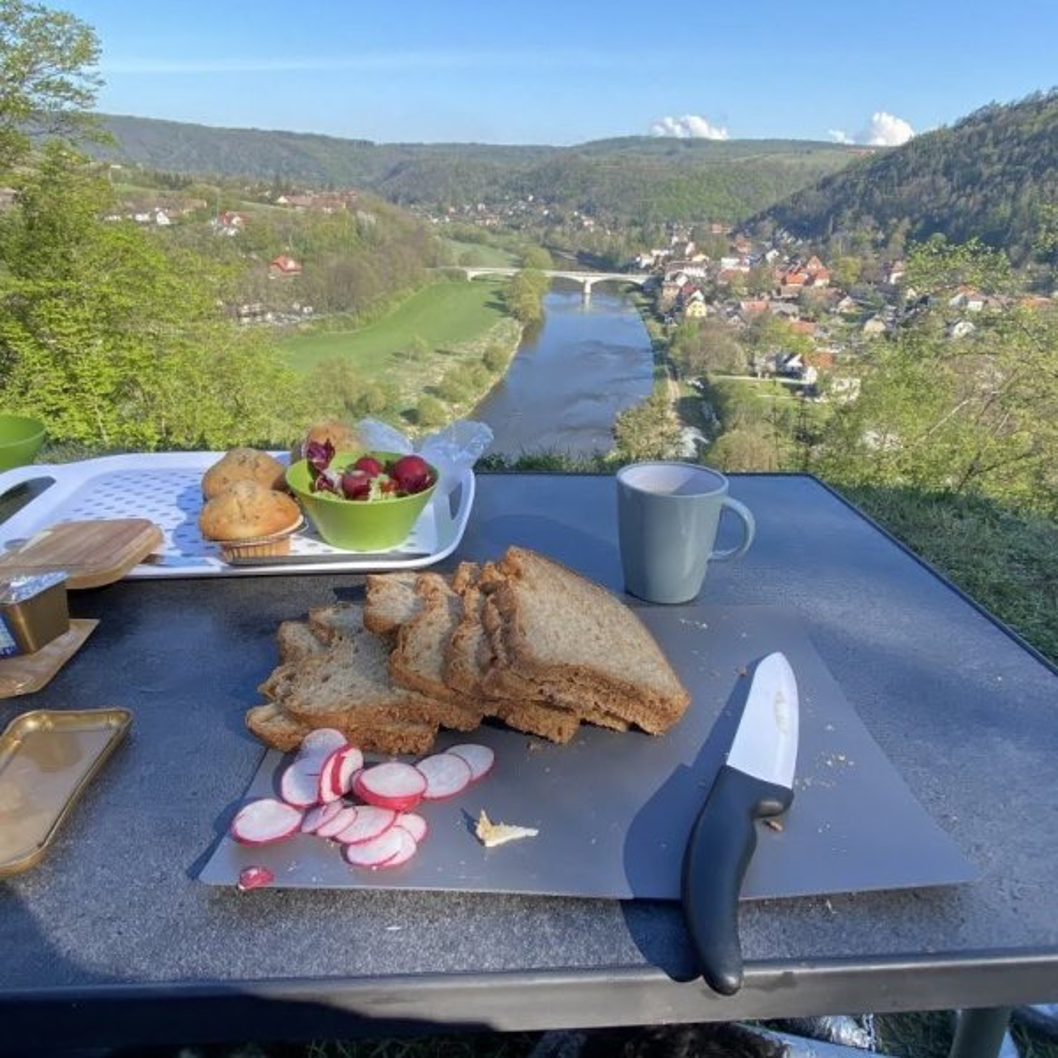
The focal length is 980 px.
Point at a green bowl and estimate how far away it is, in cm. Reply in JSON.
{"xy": [358, 512], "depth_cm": 72.3}
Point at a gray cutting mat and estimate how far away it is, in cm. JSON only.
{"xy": [655, 792], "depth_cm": 50.3}
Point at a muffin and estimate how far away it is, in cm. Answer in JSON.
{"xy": [247, 514], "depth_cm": 72.3}
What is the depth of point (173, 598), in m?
0.694
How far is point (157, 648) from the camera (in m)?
0.633
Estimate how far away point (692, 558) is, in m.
0.677
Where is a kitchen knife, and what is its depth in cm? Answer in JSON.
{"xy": [736, 817], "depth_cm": 47.0}
